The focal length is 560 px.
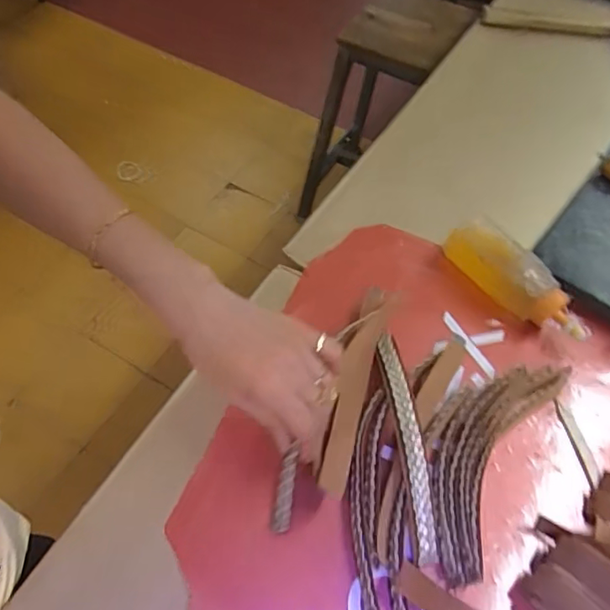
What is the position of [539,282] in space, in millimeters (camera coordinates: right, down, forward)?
(200, -19, 477)

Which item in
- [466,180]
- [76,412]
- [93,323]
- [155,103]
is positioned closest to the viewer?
[466,180]

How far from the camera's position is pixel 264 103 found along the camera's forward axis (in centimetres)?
183.5

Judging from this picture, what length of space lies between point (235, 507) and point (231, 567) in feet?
0.13

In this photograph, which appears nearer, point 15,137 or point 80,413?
point 15,137

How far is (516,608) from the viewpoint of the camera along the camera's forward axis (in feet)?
1.23

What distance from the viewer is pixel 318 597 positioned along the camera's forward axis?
0.37m

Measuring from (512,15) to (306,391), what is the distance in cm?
67.9

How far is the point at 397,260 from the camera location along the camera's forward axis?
21.23 inches

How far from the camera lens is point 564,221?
0.55 m

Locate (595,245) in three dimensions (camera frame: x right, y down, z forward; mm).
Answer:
(277, -56, 534)

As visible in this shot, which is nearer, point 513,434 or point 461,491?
point 461,491

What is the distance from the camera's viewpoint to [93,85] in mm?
1809

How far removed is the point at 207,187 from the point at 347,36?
24.96 inches

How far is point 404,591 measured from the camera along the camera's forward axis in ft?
1.17

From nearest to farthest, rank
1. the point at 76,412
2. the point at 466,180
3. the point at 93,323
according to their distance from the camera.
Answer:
1. the point at 466,180
2. the point at 76,412
3. the point at 93,323

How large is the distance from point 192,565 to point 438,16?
1141 millimetres

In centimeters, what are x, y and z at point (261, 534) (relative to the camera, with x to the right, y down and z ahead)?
(-3.0, 15.9, 38.7)

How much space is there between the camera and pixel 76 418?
1.16 m

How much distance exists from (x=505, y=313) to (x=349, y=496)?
0.738 ft

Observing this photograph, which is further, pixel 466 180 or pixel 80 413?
pixel 80 413

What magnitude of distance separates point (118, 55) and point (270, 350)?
1.81 m

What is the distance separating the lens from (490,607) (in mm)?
370
